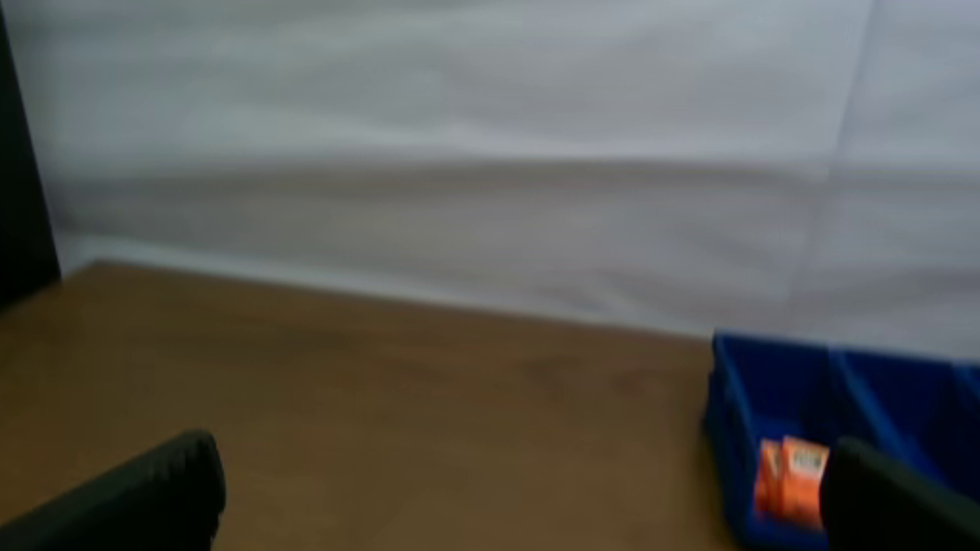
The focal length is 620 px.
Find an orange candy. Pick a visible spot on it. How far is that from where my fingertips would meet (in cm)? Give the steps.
Where the fingertips would meet: at (510, 474), depth ≈ 9.6 cm
Orange candy: at (791, 477), depth ≈ 42.5 cm
Forward = object depth - fingertip depth = 42.5 - 9.6 = 32.9 cm
Right of the fingertips ≈ 19.5 cm
Down from the fingertips ≈ 12.5 cm
Distance = √(forward² + right² + down²) = √(32.9² + 19.5² + 12.5²) = 40.2 cm
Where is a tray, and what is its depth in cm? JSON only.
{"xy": [927, 416], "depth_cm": 50.8}
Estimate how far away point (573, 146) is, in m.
0.59
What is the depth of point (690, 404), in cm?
55.9
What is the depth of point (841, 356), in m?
0.49
